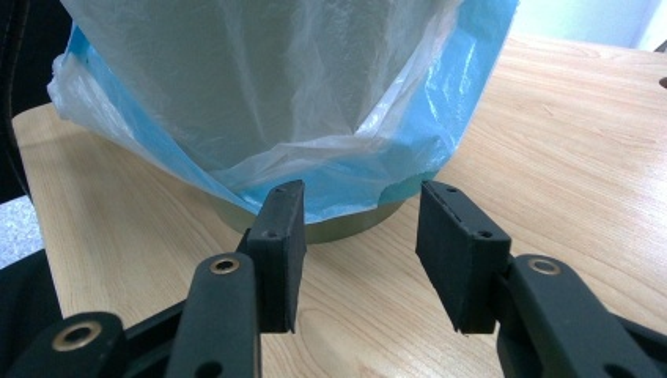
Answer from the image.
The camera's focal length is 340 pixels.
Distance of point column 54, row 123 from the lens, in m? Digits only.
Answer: 0.396
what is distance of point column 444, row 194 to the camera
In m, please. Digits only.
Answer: 0.094
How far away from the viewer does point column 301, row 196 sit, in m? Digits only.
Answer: 0.100
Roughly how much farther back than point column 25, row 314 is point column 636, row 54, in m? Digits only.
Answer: 0.140
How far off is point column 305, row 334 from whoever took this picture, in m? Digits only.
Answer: 0.170
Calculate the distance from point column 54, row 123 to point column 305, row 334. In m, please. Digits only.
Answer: 0.412
